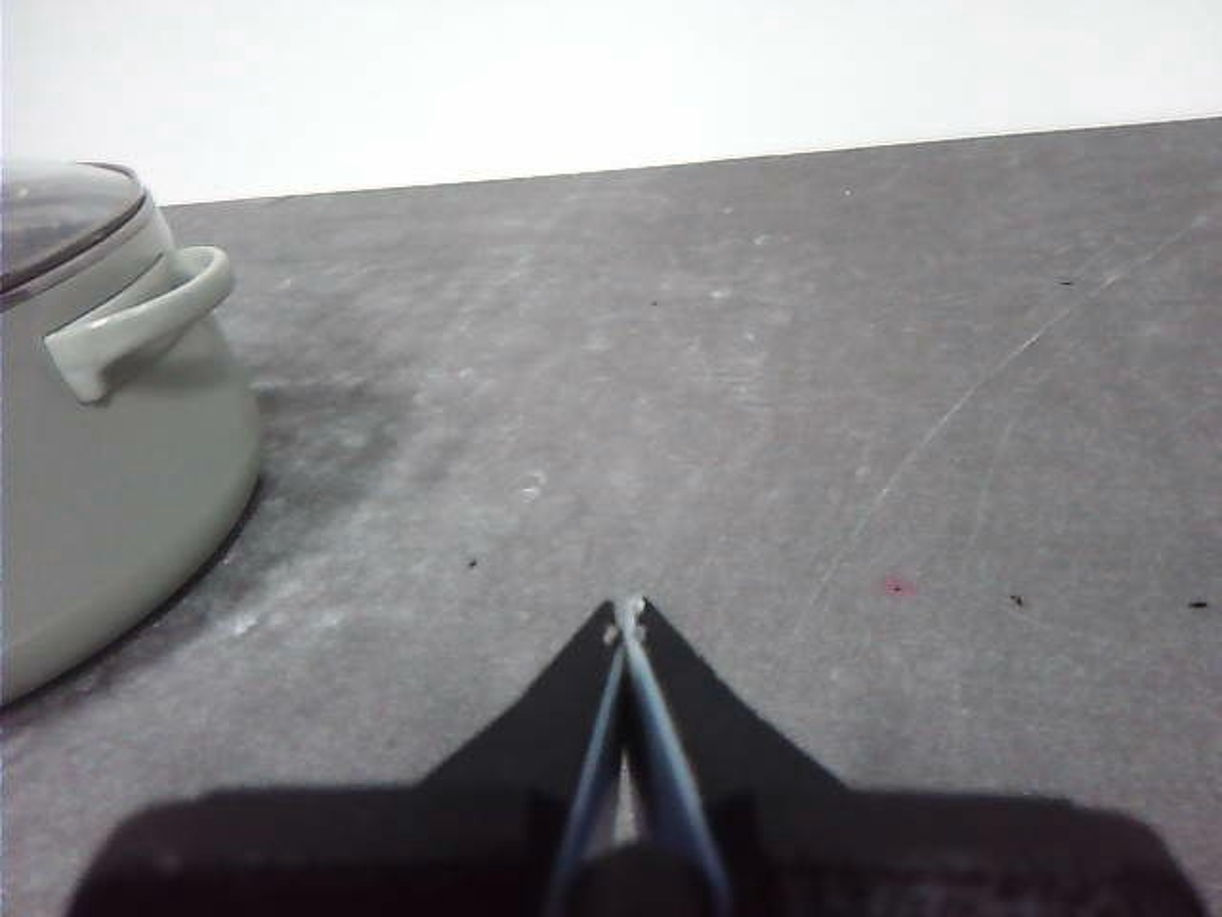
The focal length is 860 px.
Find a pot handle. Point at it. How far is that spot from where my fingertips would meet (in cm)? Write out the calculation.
Where the fingertips would meet: pixel (625, 621), depth ≈ 13.4 cm
Pot handle: pixel (128, 325), depth ≈ 26.9 cm
Ahead = object depth − fingertip depth = 26.9 − 13.4 = 13.5 cm
Right of the fingertips ≈ -15.5 cm
Down from the fingertips ≈ -6.6 cm
Total distance = √(ahead² + right² + down²) = √(13.5² + (-15.5)² + (-6.6)²) = 21.6 cm
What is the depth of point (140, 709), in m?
0.298
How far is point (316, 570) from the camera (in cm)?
34.9
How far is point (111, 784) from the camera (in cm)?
27.2
